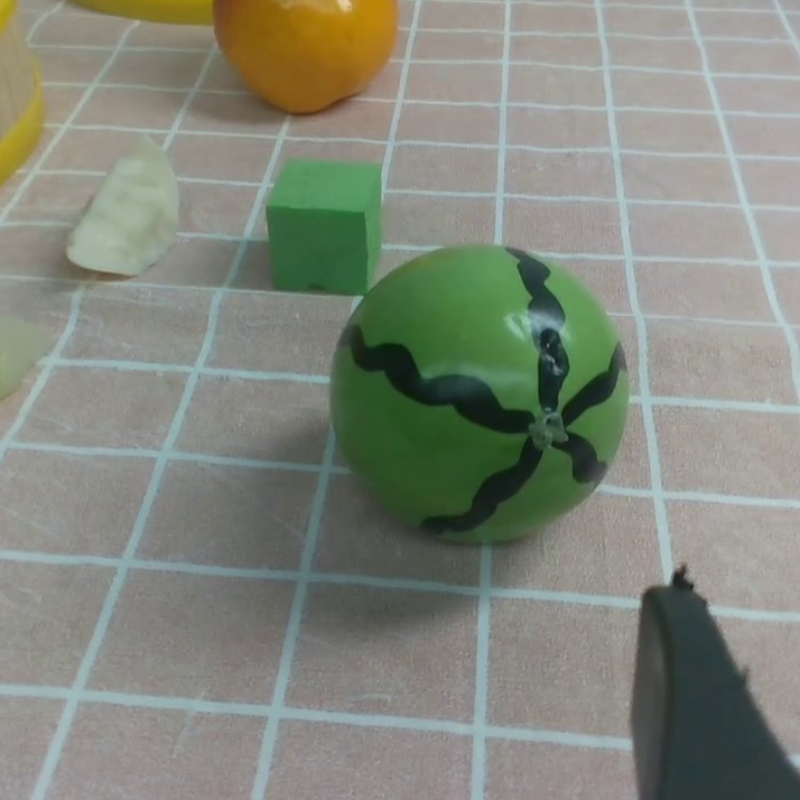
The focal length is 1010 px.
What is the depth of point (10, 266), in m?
0.376
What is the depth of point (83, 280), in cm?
37.0
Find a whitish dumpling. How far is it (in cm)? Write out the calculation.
Pixel: (122, 235)
Endpoints: (97, 192), (174, 239)
Apparent span = √((174 - 97)² + (239 - 192)²) = 90 px
Actual span ≈ 3.3 cm
Distance = focal length × actual span / apparent span = 1010 × 3.3 / 90 = 37.0 cm
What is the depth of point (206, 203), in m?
0.407
